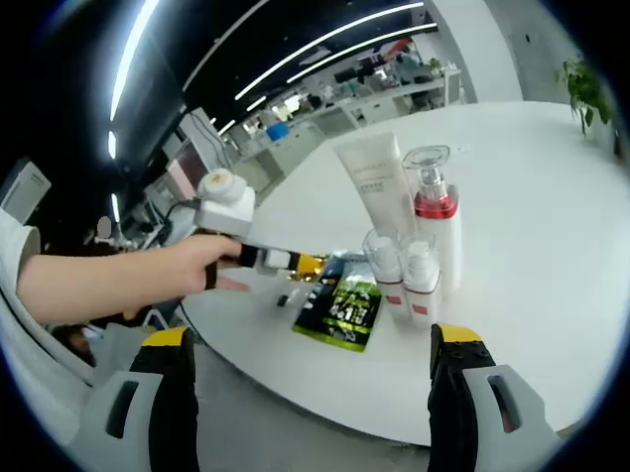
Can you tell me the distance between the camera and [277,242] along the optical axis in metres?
0.506

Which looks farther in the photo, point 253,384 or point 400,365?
point 253,384

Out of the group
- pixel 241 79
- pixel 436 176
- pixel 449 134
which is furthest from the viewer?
pixel 241 79

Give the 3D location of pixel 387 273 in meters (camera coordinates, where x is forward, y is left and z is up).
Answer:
(0.164, -0.060, -0.031)

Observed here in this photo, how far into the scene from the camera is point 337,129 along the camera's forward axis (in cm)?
194.0

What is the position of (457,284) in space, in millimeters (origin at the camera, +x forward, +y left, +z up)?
(191, -160, -54)

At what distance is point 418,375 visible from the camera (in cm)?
15.7

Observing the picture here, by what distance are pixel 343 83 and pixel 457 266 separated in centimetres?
452.9

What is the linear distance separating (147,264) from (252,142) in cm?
346.2

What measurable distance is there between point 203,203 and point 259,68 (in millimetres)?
4709

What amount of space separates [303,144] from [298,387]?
2711mm

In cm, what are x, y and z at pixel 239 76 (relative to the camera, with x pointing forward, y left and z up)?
(325.4, 157.5, 336.2)

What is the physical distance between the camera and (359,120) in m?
2.150

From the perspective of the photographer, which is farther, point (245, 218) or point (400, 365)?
point (245, 218)

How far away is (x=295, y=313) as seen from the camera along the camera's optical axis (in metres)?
0.304

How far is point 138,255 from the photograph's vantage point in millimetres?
161

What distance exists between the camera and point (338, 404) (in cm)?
17.0

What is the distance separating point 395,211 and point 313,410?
0.763 ft

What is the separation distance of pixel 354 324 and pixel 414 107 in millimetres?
3416

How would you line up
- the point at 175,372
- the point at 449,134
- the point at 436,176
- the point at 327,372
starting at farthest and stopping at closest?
the point at 449,134 → the point at 327,372 → the point at 436,176 → the point at 175,372

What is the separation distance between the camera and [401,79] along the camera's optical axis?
2647 millimetres

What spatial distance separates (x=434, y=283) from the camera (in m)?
0.143

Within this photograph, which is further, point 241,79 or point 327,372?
point 241,79
